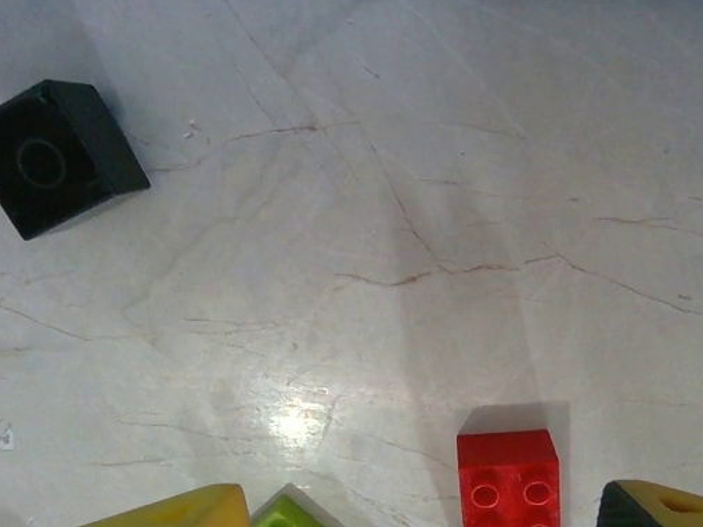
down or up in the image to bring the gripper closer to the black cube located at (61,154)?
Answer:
Up.
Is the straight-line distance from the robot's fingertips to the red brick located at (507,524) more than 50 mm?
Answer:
Yes.
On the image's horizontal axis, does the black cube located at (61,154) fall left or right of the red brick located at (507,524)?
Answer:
Left.
